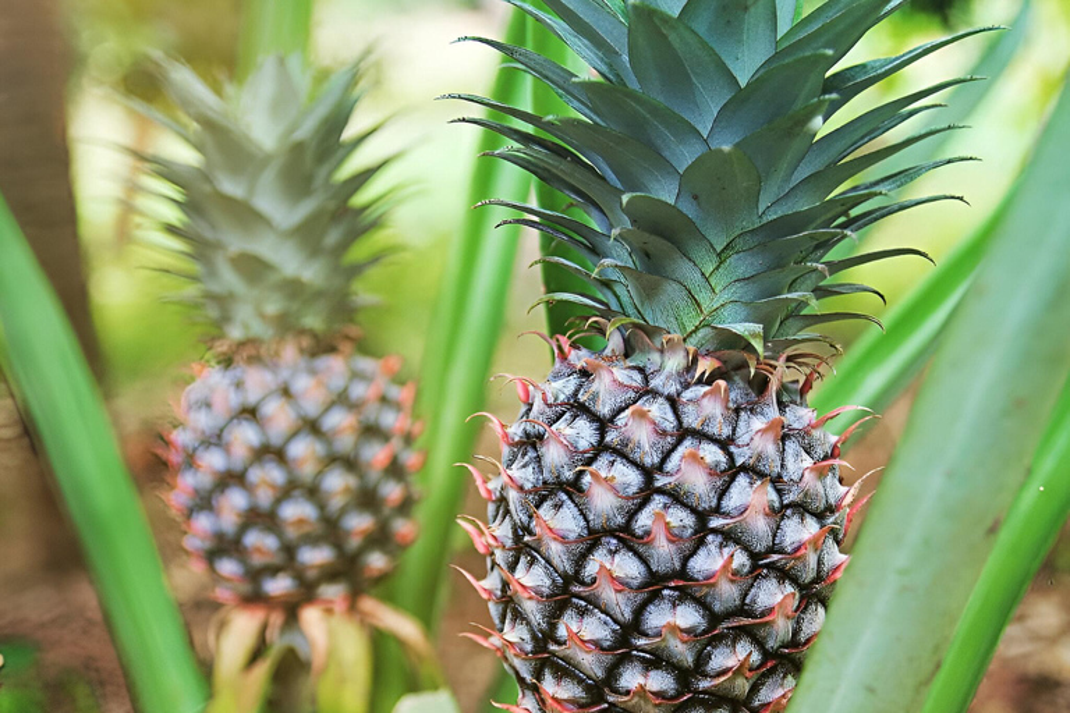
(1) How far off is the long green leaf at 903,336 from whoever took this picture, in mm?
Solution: ~345 millimetres
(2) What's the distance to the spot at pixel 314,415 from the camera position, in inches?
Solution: ~15.7 inches
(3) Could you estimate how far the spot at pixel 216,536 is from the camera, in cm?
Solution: ~39.6 centimetres
